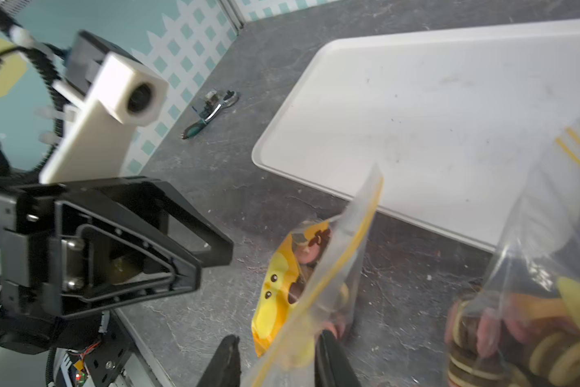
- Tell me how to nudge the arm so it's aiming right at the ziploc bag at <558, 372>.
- Translate 16.0 centimeters right and 6.2 centimeters down.
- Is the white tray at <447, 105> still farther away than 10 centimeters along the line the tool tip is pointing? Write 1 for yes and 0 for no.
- 1
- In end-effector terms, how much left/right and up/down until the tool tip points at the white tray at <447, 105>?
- Slide 21.0 centimeters right and 3.5 centimeters up.
